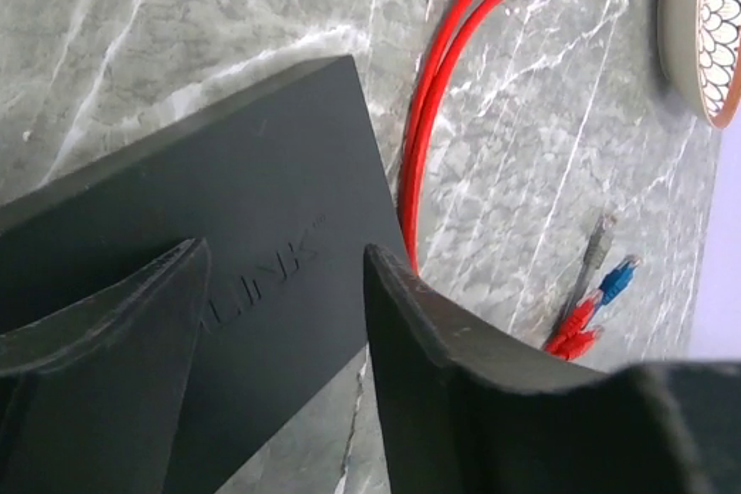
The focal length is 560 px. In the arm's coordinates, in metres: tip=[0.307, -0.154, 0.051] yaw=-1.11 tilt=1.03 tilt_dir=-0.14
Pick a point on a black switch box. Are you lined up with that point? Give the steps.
Black switch box: pixel (202, 213)
Where the gripper would land if lowered vertically: (237, 244)
Gap right in the picture ≈ -0.012 m
Gap up in the picture ≈ 0.010 m
Picture right, in the arm's axes = (cos(yaw), sin(yaw)) = (cos(-1.11), sin(-1.11)) = (0.445, -0.896)
Picture up, in the arm's axes = (-sin(yaw), cos(yaw)) = (0.896, 0.445)
Move = gap right * picture right + gap up * picture up = -0.012 * (0.445, -0.896) + 0.010 * (0.896, 0.445) = (0.004, 0.015) m
New position = tip + move = (0.307, -0.154) + (0.004, 0.015) = (0.311, -0.139) m
Distance to move = sqrt(0.004^2 + 0.015^2) = 0.016 m
Lined up (within 0.02 m)? 0.016 < 0.02, so yes
